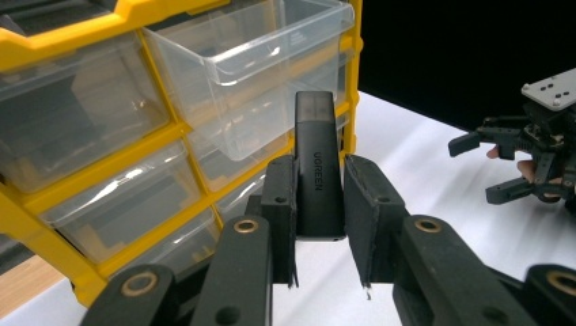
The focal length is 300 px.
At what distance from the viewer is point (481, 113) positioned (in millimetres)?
1254

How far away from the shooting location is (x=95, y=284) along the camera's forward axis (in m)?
0.260

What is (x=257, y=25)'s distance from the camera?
0.806ft

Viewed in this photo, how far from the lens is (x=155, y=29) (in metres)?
0.211

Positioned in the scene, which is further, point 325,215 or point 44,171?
point 44,171

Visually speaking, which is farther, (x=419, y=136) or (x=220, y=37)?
(x=419, y=136)

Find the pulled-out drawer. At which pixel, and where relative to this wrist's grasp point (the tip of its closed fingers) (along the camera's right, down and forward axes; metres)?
(252,61), offset (-0.030, -0.064, 0.051)

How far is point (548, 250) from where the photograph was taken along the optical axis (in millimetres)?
364

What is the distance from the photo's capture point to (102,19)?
18.5 cm

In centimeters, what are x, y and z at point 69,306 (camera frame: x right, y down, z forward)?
(-27.4, 18.0, 36.7)

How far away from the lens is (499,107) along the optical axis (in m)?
1.197

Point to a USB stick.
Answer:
[317,163]

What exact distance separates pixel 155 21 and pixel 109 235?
0.184 meters

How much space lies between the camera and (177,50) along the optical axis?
0.575 feet

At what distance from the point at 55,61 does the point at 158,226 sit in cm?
17.1

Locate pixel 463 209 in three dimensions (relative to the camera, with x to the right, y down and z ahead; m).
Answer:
(0.250, 0.067, 0.418)

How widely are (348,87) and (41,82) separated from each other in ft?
1.099

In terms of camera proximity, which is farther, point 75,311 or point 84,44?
point 75,311

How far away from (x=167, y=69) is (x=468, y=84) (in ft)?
4.409
